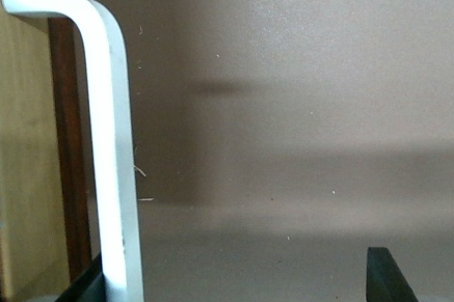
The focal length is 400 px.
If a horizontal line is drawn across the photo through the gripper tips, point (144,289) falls below it.
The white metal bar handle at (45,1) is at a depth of 12.0 centimetres.
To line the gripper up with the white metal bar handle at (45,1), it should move 5.9 centimetres left and 9.7 centimetres up.
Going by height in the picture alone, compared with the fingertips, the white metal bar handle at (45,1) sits higher.
